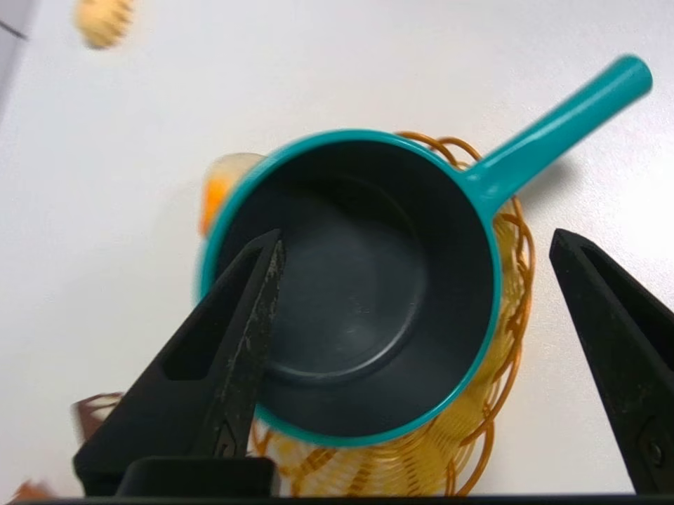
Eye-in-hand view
Between the spot at pixel <391, 29> and the spot at pixel <602, 220>, the greater distance from the camera belongs to the spot at pixel <391, 29>.
Looking at the yellow basket at pixel <507, 336> and the spot at pixel <526, 153>, the one further back is the yellow basket at pixel <507, 336>.
The distance from the camera to the spot at pixel <389, 105> is 275 millimeters.
In the comparison between the spot at pixel <664, 445> and the spot at pixel <568, 279>, the closer to the camera is the spot at pixel <664, 445>.
The camera sees the spot at pixel <335, 151> at a depth of 150 millimeters.
